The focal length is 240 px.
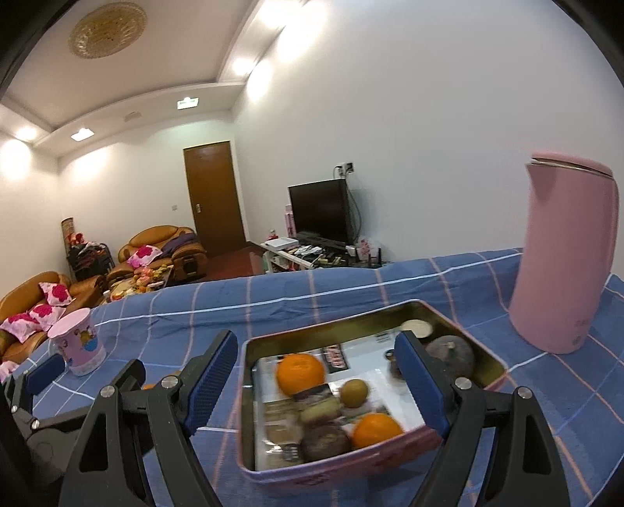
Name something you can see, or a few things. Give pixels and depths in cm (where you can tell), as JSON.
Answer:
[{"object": "tin", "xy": [491, 361], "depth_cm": 14.2}, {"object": "pink kettle", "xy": [566, 257]}]

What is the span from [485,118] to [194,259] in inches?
130.09

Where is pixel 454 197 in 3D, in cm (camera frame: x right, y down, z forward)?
(67.3, -34.4, 97.3)

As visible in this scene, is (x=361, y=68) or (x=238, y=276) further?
(x=238, y=276)

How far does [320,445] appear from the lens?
130 mm

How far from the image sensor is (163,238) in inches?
125.91

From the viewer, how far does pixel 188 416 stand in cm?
6.0

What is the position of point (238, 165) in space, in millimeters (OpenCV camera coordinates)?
(-1375, -1868, 3925)

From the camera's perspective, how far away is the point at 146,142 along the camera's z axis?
2991 mm

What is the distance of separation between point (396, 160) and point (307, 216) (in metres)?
0.915

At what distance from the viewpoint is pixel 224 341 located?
10.2cm

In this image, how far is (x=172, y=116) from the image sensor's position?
307.5 centimetres

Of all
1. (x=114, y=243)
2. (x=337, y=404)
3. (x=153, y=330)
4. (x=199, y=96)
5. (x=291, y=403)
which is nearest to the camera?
(x=337, y=404)

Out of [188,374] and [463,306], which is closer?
[188,374]

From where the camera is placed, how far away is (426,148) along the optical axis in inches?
39.93

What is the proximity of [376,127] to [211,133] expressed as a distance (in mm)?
3639

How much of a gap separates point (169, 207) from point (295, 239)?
2.749m

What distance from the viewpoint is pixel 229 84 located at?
2.633m
